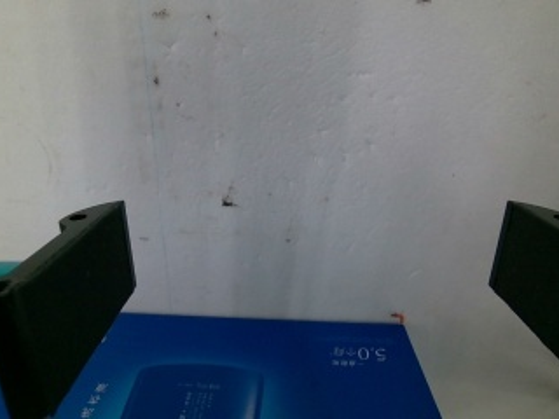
### Estimate the camera's range to the blue box @ [257, 370]. (Unit: cm)
20.9cm

### Compute the depth of the spot at pixel [210, 68] in camera coordinates. (Unit: cm)
19.3cm

### What's the range from the camera to the spot at pixel [496, 154] in cm?
20.8cm

